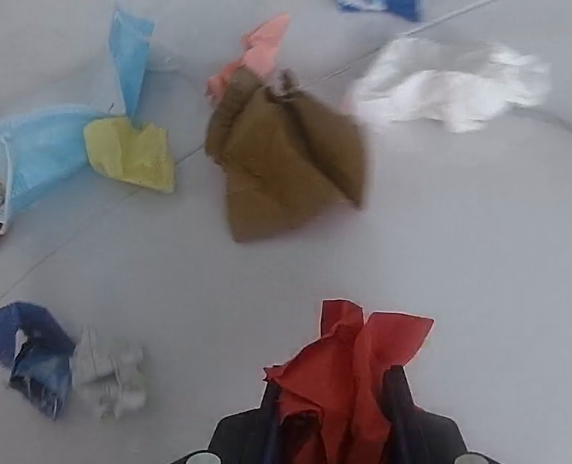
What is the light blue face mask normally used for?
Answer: It is worn over the nose and mouth to help block germs and dust.
What's the depth of the point at (386, 158) in this frame in inches?
Answer: roughly 8.3 inches
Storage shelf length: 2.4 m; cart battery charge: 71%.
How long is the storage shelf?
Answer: 2.4 m
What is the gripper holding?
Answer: It is holding a crumpled red piece of what looks like paper.
Distance from the point at (435, 277) to the spot located at (556, 225) in inches?
Answer: roughly 2.4 inches
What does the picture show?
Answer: A gripper holds a crumpled red piece over a pale surface scattered with crumpled scraps in several colours and a light blue face mask.
